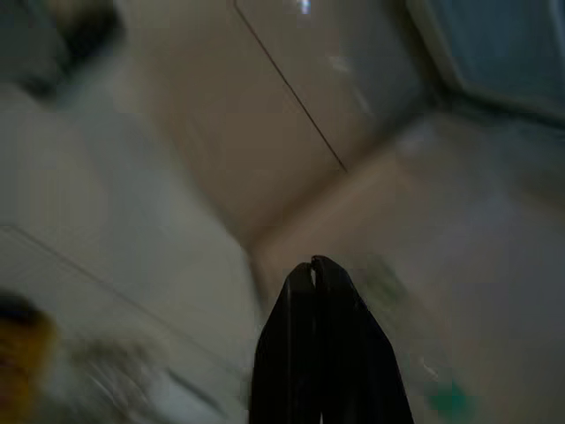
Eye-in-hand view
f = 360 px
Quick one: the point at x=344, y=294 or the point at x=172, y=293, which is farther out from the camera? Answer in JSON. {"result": "point at x=172, y=293"}
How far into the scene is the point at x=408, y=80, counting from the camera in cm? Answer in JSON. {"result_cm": 78.3}
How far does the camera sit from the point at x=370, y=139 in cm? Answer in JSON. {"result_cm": 81.2}
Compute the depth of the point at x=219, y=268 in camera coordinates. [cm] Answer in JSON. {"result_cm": 83.7}
